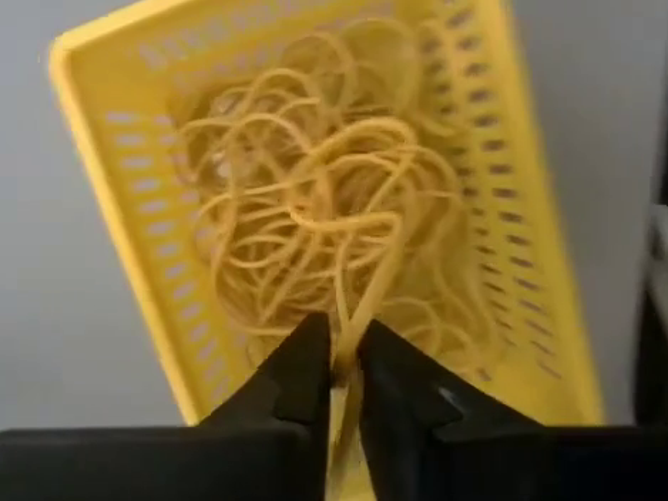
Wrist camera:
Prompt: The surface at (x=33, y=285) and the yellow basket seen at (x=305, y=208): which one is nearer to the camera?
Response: the yellow basket seen at (x=305, y=208)

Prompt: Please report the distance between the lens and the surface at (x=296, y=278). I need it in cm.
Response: 15.2cm

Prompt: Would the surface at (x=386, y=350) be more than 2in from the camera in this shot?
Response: yep

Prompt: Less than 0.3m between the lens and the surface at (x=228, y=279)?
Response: yep

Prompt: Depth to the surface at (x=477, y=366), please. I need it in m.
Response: 0.173m

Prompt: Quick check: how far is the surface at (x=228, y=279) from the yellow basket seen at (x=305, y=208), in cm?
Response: 3.6cm

